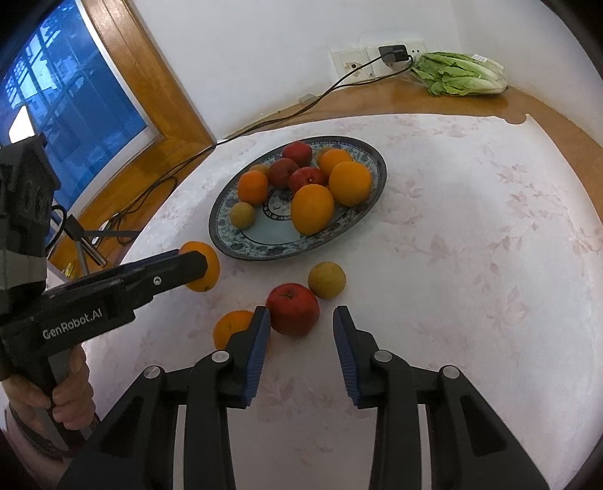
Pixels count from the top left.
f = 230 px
1. the spot at pixel (291,224) further than 50cm from cam
(Y/N)
N
2. the spot at pixel (178,312) further than 30cm from cam
(Y/N)
N
3. the spot at pixel (255,116) further than 90cm from cam
(Y/N)
N
